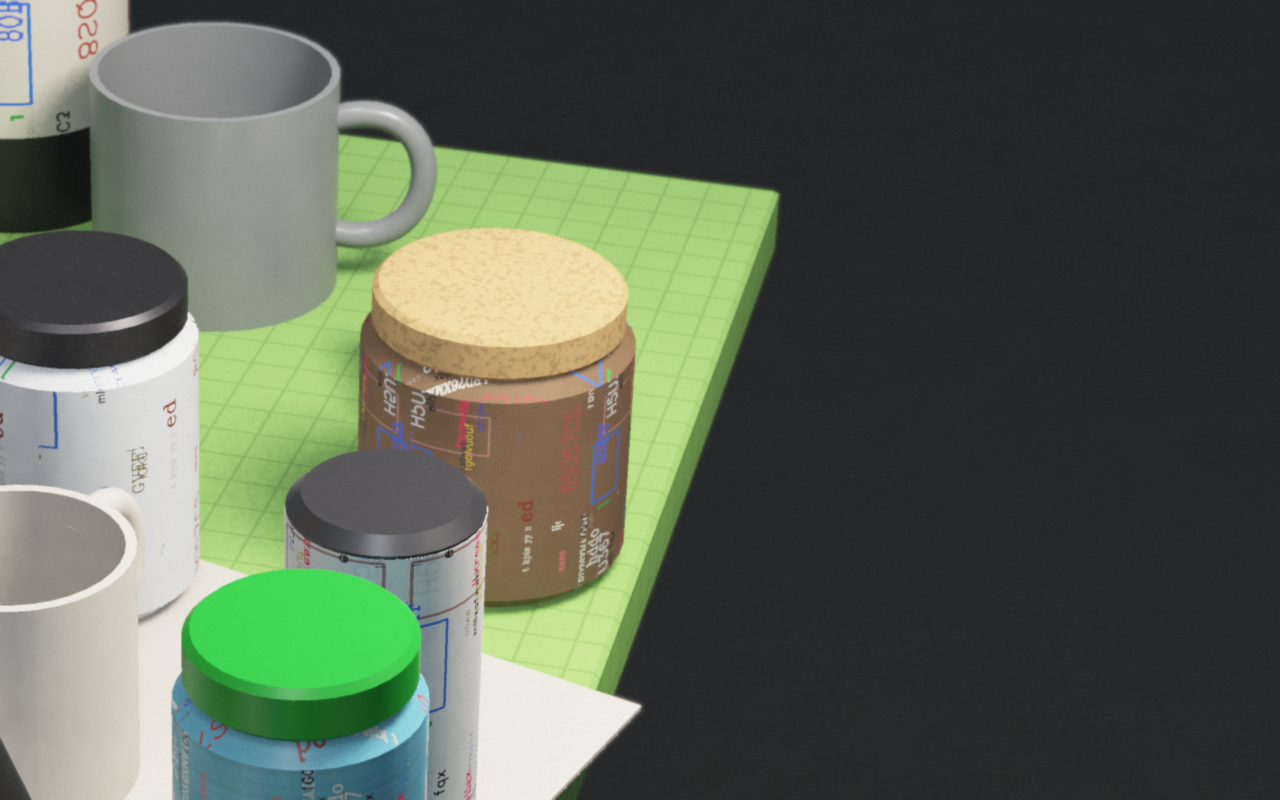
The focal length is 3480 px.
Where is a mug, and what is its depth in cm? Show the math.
Pixel: (239, 171)
Edge pixels: (113, 42), (336, 253)
Size in pixels = √((336 − 113)² + (253 − 42)²) = 307 px
Real size ≈ 11.4 cm
Depth = focal length × real size ÷ size in pixels = 3480 × 11.4 ÷ 307 = 129.2 cm
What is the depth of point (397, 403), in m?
1.090
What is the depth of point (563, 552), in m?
1.110
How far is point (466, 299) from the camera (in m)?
1.093
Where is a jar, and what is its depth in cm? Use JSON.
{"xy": [104, 386], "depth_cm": 104.6}
